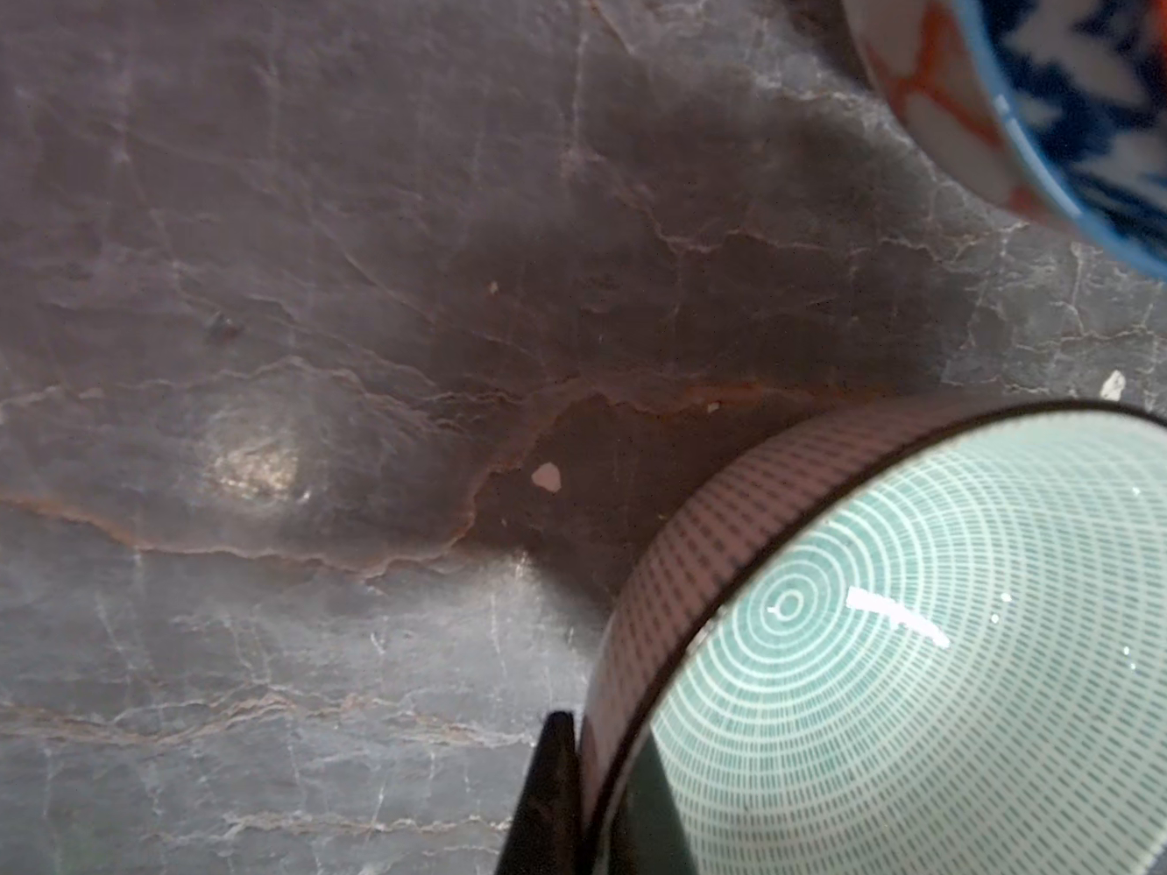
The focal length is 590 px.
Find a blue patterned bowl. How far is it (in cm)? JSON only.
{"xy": [1057, 16], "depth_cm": 5.3}
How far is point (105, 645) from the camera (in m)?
0.115
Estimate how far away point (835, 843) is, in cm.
11.9
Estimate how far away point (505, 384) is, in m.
0.117
